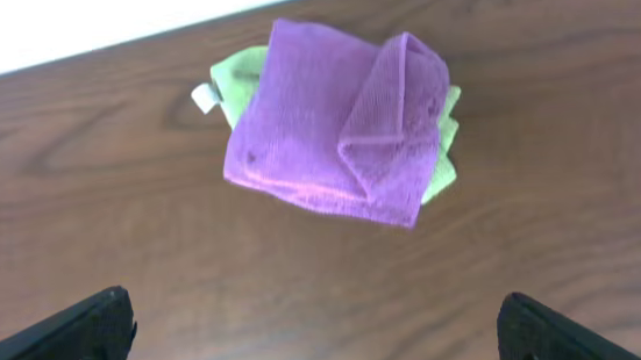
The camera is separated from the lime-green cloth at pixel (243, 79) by 315 millimeters.
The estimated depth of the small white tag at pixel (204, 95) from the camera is 314 millimeters.
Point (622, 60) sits 307 millimeters from the camera.
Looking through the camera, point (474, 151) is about 303 millimeters away.
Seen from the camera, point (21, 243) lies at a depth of 325 millimeters.
